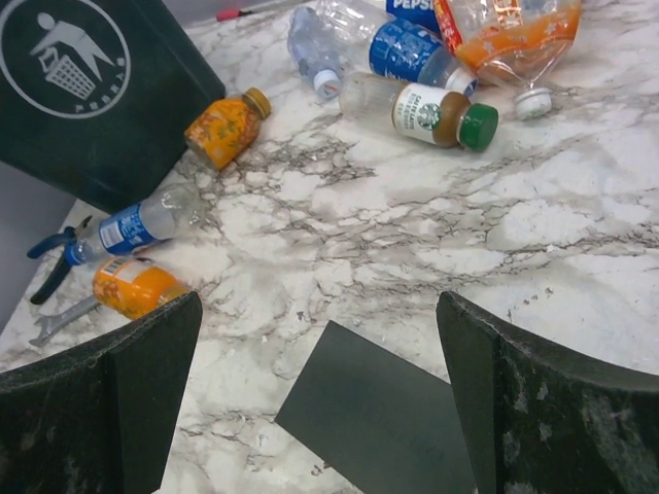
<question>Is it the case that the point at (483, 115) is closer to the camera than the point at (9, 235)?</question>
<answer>yes</answer>
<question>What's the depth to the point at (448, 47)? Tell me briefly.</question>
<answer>Close to 40.6 centimeters.</answer>
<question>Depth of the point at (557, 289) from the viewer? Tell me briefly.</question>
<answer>About 31.6 centimeters from the camera.</answer>
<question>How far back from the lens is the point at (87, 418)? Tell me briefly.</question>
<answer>About 8.3 centimeters from the camera.</answer>
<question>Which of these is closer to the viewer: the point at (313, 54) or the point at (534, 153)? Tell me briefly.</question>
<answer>The point at (534, 153), I think.</answer>
